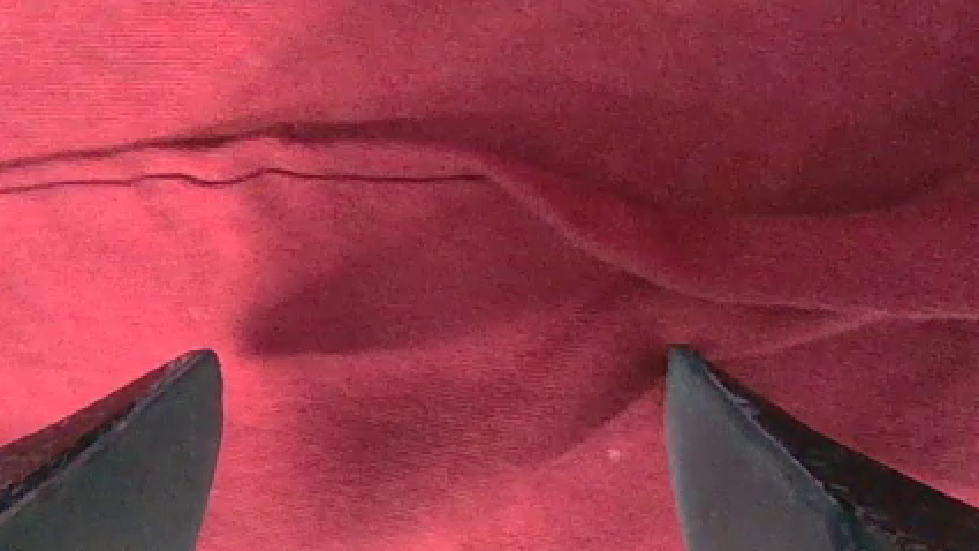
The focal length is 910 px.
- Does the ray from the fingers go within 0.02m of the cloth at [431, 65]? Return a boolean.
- False
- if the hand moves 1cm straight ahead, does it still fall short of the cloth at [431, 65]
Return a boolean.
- True
